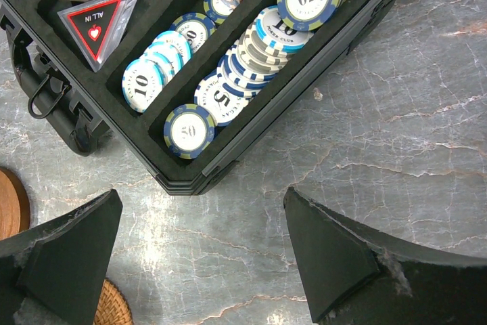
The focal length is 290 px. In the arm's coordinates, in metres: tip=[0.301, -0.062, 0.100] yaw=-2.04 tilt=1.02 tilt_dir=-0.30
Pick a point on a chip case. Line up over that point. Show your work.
Chip case: at (190, 169)
Going straight down, the gripper lands at: (233, 195)
Gap right in the image ≈ -0.020 m
Gap up in the image ≈ 0.018 m
Image right, in the arm's axes = (cos(yaw), sin(yaw)) = (cos(-2.04), sin(-2.04)) = (-0.452, -0.892)
Image up, in the arm's axes = (-sin(yaw), cos(yaw)) = (0.892, -0.452)
Move = gap right × image right + gap up × image up = -0.020 × (-0.452, -0.892) + 0.018 × (0.892, -0.452) = (0.025, 0.010) m
New position = tip + move = (0.301, -0.062) + (0.025, 0.010) = (0.326, -0.052) m
Length of the move = √(0.025² + 0.010²) = 0.027 m
Lined up to begin with (within 0.02 m)? 0.027 ≥ 0.02, so no
